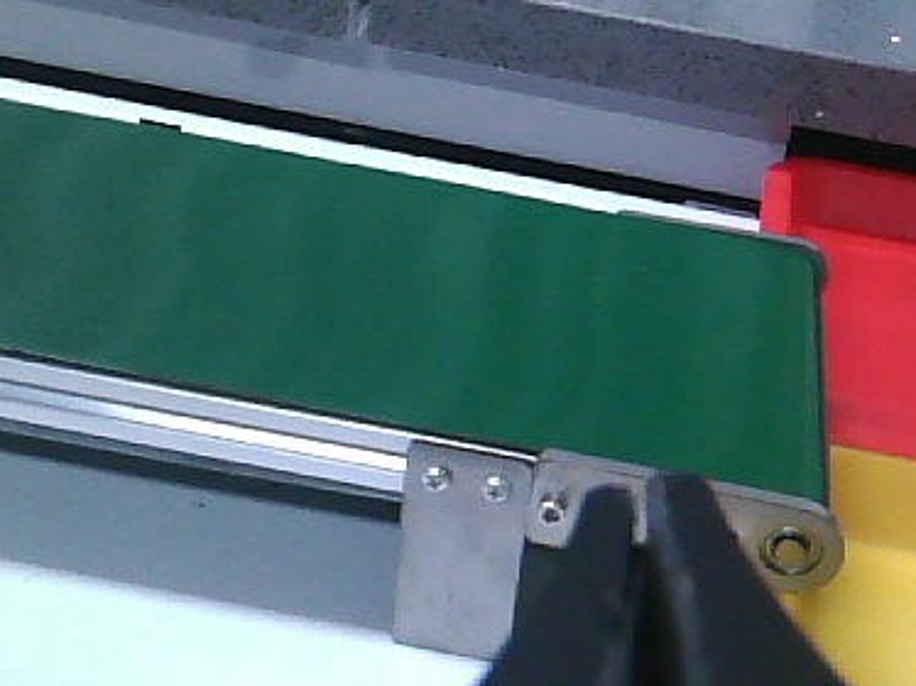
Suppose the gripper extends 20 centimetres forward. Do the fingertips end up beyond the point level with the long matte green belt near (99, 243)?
no

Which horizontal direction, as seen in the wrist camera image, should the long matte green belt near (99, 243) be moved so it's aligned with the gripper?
right

